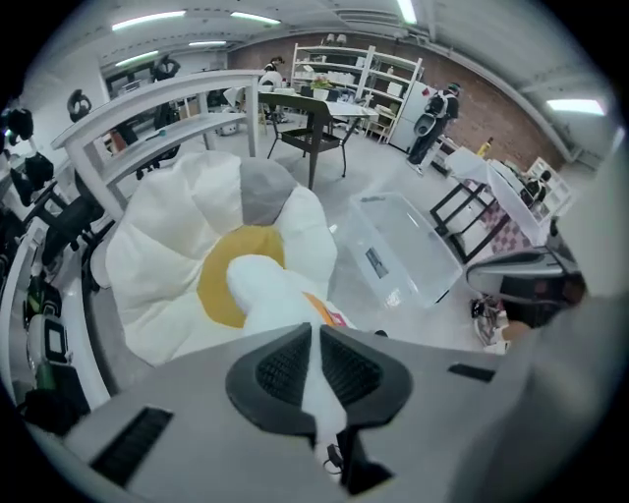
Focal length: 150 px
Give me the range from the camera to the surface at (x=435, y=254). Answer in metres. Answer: 0.727 metres.
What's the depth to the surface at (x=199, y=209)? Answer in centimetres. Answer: 47.4 centimetres.
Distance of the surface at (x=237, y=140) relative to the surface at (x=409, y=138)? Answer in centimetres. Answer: 333.3 centimetres.
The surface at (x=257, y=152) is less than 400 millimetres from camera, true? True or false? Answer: False.
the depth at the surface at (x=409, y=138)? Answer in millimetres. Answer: 2397 millimetres.
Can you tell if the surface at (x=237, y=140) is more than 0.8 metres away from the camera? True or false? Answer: True.
